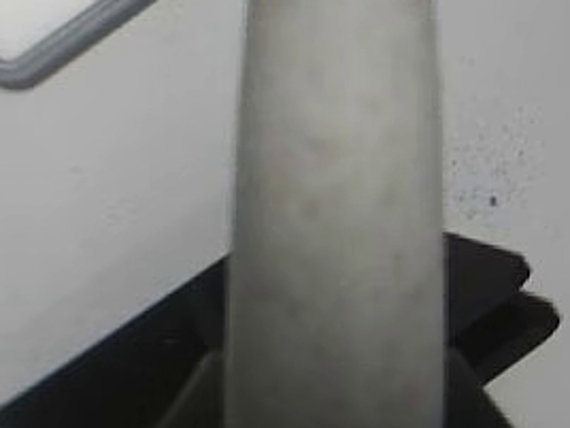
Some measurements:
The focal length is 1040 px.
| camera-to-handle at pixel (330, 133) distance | 8.8cm |
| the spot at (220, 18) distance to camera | 35.9cm |
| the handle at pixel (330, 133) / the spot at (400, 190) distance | 0.8cm |
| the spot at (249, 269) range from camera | 9.2cm |
